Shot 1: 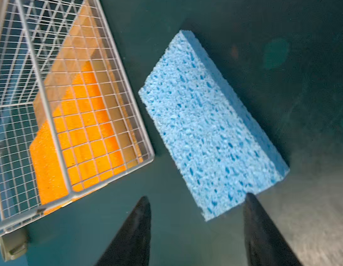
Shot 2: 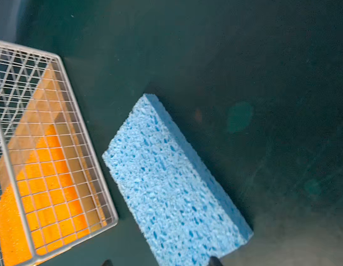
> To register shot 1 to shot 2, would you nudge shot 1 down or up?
down
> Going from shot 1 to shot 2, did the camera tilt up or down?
up
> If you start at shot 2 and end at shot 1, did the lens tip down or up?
down
